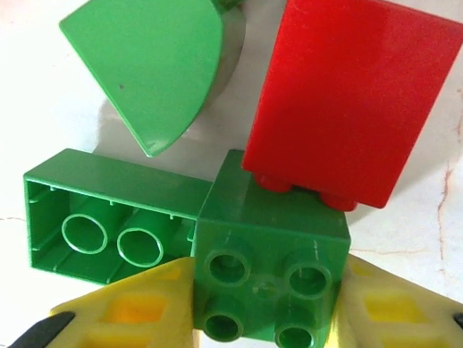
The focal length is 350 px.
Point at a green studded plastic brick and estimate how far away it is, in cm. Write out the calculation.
Pixel: (108, 218)
Endpoints: (93, 281), (122, 161)
Size in the image = √((122 - 93)² + (281 - 161)²) = 123 px
Actual size ≈ 3.6 cm
Distance from the camera = focal length · actual size / size in the image = 350 · 3.6 / 123 = 10.2 cm
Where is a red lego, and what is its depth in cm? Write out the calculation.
Pixel: (360, 63)
Endpoints: (266, 77), (423, 123)
Size in the image = √((423 - 266)² + (123 - 77)²) = 164 px
Actual size ≈ 3.1 cm
Distance from the camera = focal length · actual size / size in the image = 350 · 3.1 / 164 = 6.6 cm
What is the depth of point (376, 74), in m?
0.06
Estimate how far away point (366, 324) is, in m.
0.06
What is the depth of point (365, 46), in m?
0.06
